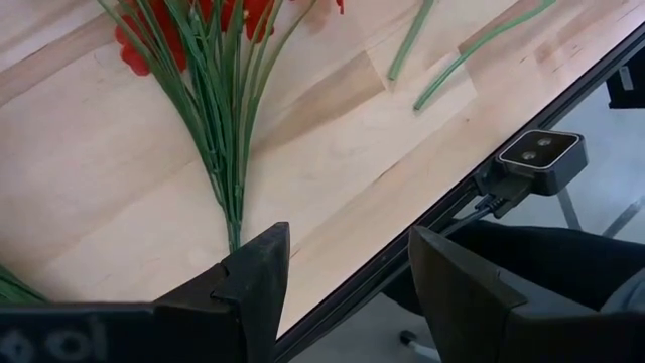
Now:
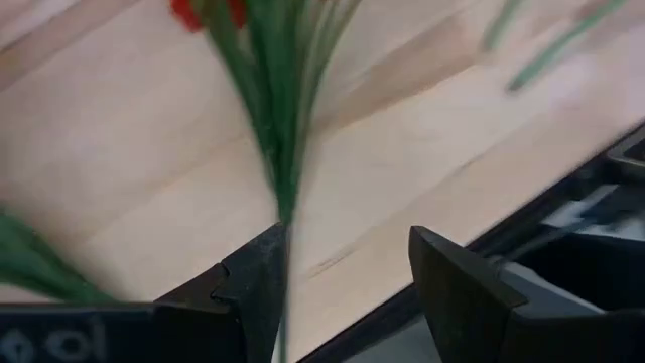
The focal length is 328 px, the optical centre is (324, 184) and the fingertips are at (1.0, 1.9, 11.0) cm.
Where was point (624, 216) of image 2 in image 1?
[505, 204]
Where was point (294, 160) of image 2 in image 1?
[238, 178]
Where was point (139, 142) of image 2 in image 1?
[96, 171]
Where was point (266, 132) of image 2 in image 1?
[212, 156]
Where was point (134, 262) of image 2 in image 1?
[95, 279]
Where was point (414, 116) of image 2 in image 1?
[337, 135]
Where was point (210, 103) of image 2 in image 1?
[160, 134]
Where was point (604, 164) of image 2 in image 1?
[493, 165]
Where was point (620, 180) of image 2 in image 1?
[508, 176]
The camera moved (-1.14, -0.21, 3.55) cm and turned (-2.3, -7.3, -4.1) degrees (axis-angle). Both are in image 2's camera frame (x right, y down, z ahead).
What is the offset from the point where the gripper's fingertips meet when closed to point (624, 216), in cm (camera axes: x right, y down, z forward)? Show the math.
In image 1: (505, 204)
Lens distortion: small
Without the rotation = (505, 204) rotated by (2.3, 7.3, 4.1) degrees = (562, 207)
Parallax in x = 562 - 624 = -62 px
Pixels from centre = 562 - 324 = 238 px
Depth = (focal length × move right - pixels from centre × move ahead) / parallax = (328 × (-1.14) - 238 × 3.55) / (-62) = (-373.92 - 844.9) / (-62) = -1218.82 / (-62) = 19.7 cm
Right of the camera ≈ 18.3 cm
Down from the camera ≈ 2.0 cm
Offset = (right, down, depth) - fingertips = (18.3, 2.0, 19.7) - (1.0, 1.9, 11.0) = (17.3, 0.1, 8.7) cm
Would closing now pinch that exact spot? no
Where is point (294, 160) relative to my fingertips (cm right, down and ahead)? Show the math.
In image 1: (238, 178)
Lens distortion: small
Without the rotation = (238, 178) rotated by (2.3, 7.3, 4.1) degrees = (282, 161)
Parallax in x = 282 - 294 = -12 px
Pixels from centre = 282 - 324 = -42 px
Depth = (focal length × move right - pixels from centre × move ahead) / parallax = (328 × (-1.14) - (-42) × 3.55) / (-12) = (-373.92 - (-149.1)) / (-12) = -224.82 / (-12) = 18.7 cm
Right of the camera = (x - centre x) × depth / focal length = (294 - 324) × 18.7 / 328 = -1.7 cm
Down from the camera = (y - centre y) × depth / focal length = (160 - 184) × 18.7 / 328 = -1.4 cm
Offset = (right, down, depth) - fingertips = (-1.7, -1.4, 18.7) - (1.0, 1.9, 11.0) = (-2.7, -3.3, 7.7) cm
Would closing now pinch that exact spot? no
